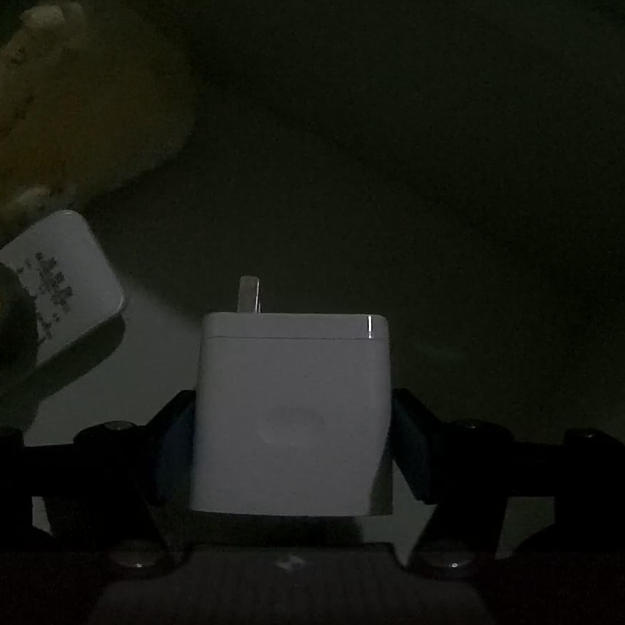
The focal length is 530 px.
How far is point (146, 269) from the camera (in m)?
0.217
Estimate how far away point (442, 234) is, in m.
0.225
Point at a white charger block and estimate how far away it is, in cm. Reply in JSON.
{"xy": [295, 391], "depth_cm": 11.8}
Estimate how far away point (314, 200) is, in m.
0.226
